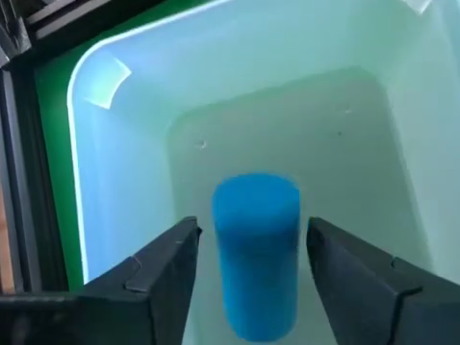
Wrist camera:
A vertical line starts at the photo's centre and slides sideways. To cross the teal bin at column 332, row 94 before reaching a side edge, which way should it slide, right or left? Right.
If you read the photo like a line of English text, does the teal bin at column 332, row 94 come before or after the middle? After.
